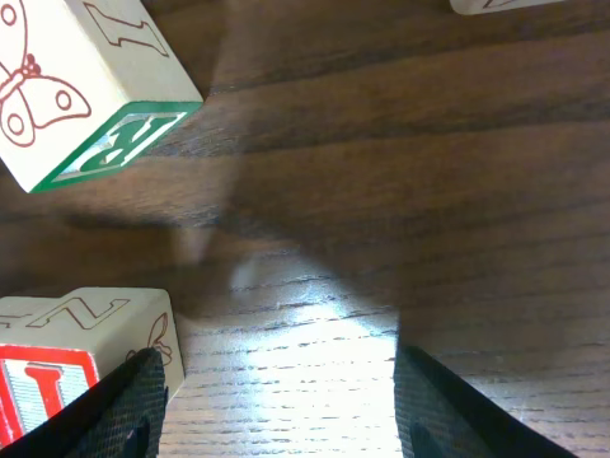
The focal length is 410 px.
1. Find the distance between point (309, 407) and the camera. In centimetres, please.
10.7
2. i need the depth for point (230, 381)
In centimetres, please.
11.1
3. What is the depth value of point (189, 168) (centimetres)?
9.6
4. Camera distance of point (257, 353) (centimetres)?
10.6
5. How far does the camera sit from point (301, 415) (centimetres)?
10.9
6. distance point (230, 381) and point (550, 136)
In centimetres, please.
9.3
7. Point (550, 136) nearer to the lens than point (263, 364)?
Yep.
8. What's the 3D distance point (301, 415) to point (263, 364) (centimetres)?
1.7
